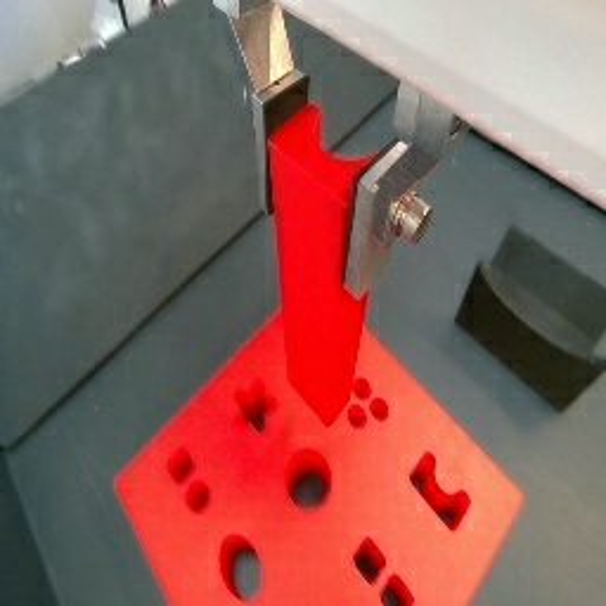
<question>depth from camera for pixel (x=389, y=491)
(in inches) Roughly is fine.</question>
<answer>The z-distance from the camera to pixel (x=389, y=491) is 11 in.</answer>
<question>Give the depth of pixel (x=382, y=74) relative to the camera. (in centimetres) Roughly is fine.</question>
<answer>Pixel (x=382, y=74) is at a depth of 57 cm.</answer>
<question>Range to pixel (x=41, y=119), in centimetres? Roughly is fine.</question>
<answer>Looking through the camera, pixel (x=41, y=119) is about 36 cm away.</answer>
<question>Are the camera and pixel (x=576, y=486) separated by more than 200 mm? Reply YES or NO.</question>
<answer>YES.</answer>
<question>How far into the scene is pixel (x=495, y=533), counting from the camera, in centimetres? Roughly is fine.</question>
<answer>Seen from the camera, pixel (x=495, y=533) lies at a depth of 26 cm.</answer>
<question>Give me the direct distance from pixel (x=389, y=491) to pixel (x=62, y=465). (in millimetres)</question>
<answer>Measured point to point, pixel (x=389, y=491) and pixel (x=62, y=465) are 304 mm apart.</answer>
